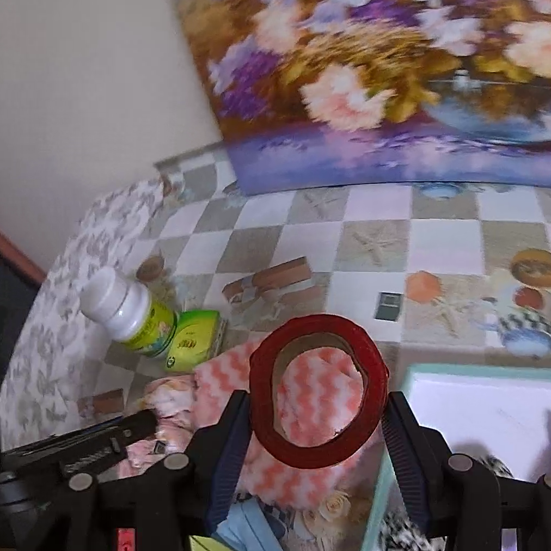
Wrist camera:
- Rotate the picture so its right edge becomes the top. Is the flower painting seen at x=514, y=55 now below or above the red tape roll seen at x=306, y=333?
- above
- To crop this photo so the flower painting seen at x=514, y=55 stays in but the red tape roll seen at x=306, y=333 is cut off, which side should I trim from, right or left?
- left
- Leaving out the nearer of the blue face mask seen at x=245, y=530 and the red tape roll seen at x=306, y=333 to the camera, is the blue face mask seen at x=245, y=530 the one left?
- yes
